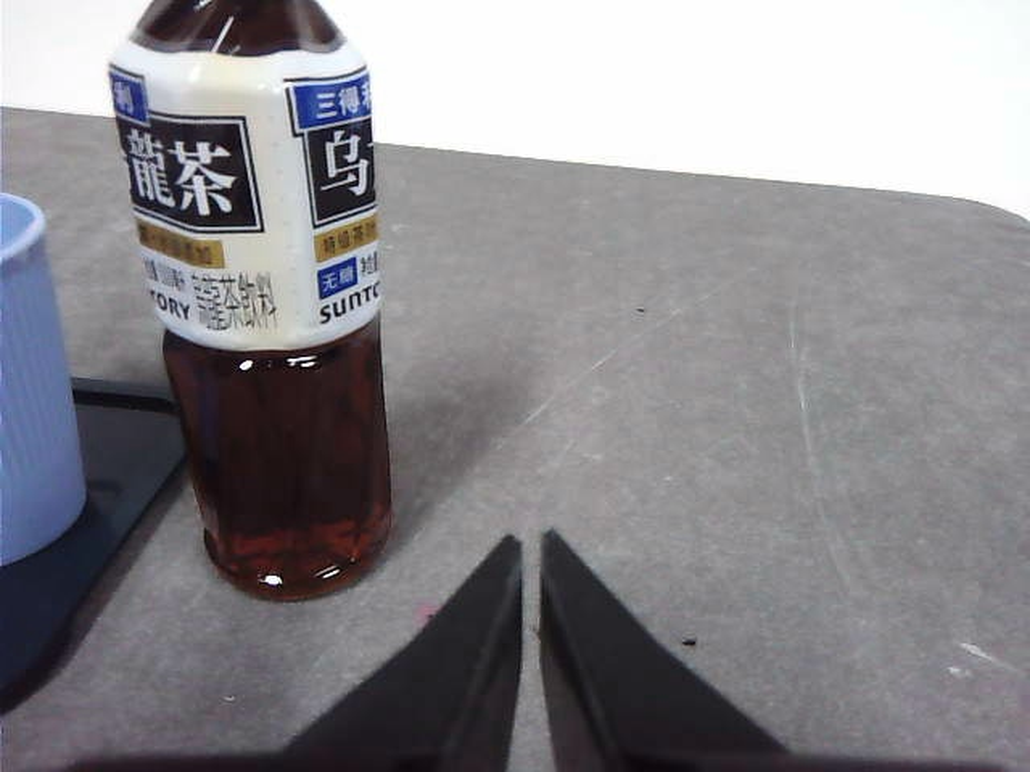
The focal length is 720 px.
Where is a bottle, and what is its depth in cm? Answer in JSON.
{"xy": [242, 97], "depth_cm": 16.2}
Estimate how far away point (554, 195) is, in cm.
60.0
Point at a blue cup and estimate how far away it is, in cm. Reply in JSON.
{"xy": [41, 459], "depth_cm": 23.4}
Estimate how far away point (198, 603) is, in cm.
24.2
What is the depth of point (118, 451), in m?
0.29
